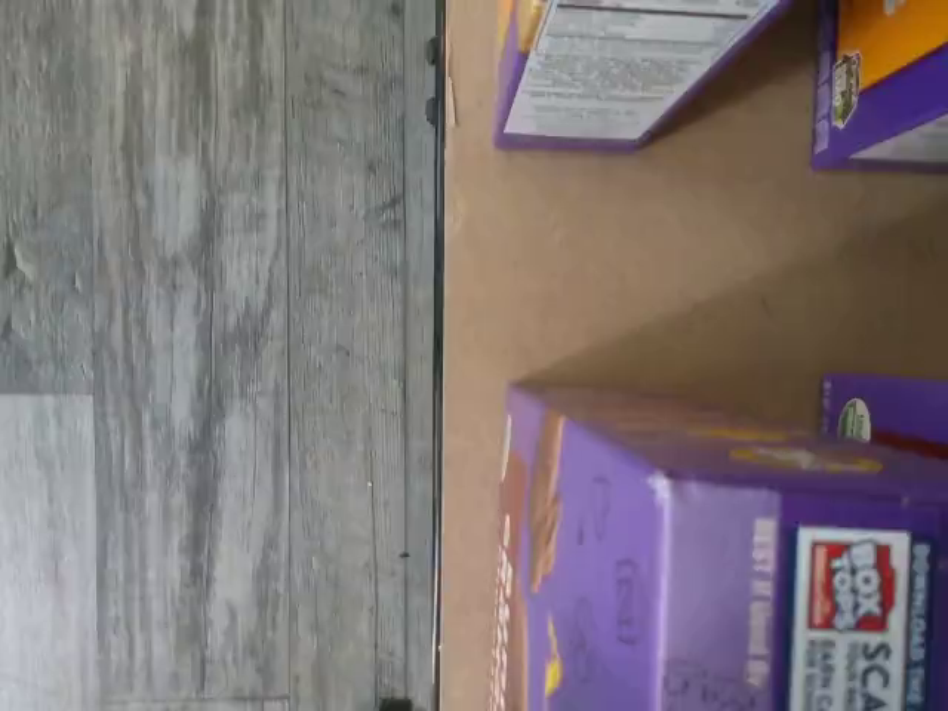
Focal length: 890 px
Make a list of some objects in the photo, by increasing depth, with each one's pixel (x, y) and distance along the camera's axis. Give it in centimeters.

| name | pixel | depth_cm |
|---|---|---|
| purple cardboard box | [655, 554] | 10.1 |
| purple cardboard box | [575, 74] | 21.0 |
| purple cardboard box | [904, 414] | 24.7 |
| purple cardboard box | [882, 77] | 25.1 |

